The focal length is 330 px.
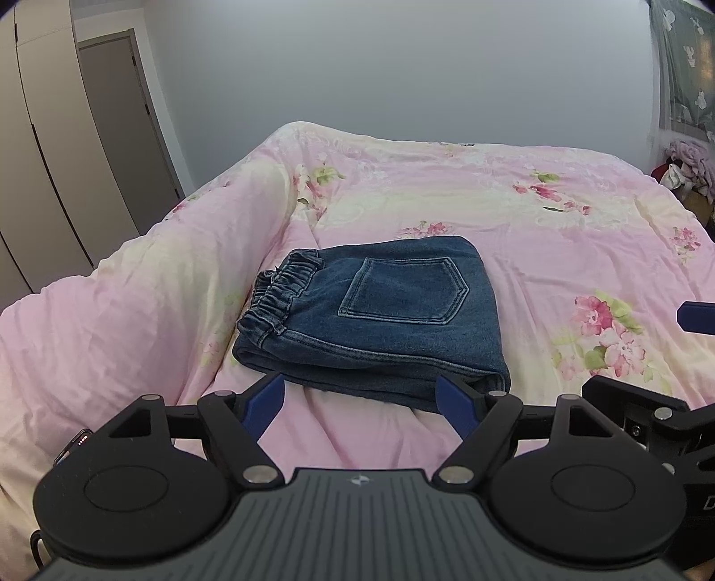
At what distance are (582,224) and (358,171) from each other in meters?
0.590

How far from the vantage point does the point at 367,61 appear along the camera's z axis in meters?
1.693

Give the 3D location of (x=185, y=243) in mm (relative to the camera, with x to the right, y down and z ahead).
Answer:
(-258, -81, 437)

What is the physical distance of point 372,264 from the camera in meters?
0.450

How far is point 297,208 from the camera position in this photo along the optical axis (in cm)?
72.5

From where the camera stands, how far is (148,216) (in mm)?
2434

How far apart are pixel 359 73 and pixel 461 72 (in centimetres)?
64.9

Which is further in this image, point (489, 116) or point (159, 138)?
point (159, 138)

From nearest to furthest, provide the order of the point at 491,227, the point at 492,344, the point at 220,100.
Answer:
the point at 492,344
the point at 491,227
the point at 220,100

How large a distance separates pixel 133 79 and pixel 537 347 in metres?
3.379

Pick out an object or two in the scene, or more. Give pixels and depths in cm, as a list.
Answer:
- pink floral duvet [514, 215]: 59.2 cm

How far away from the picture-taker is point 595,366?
313mm

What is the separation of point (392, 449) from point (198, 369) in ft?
0.843

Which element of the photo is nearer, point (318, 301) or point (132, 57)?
point (318, 301)

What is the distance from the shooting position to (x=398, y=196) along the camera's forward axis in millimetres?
719

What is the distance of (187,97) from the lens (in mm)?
2239

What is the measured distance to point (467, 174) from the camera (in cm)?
76.0

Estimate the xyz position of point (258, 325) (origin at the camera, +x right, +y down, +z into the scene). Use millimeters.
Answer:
(-113, 30, 356)
